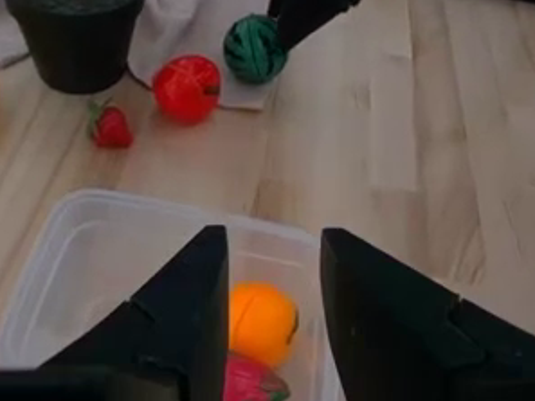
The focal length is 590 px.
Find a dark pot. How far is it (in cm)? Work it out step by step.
Pixel: (78, 40)
Edges: (11, 16), (137, 16)
Size in pixels = 137 - 11 = 126 px
True size ≈ 10.1 cm
Depth = focal length · true size / size in pixels = 590 · 10.1 / 126 = 47.3 cm
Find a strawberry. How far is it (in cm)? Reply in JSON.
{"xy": [108, 130], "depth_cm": 48.0}
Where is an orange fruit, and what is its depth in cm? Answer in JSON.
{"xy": [262, 308], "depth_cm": 35.4}
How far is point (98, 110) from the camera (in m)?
0.48
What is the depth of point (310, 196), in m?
0.48
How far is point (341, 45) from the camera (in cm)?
62.3
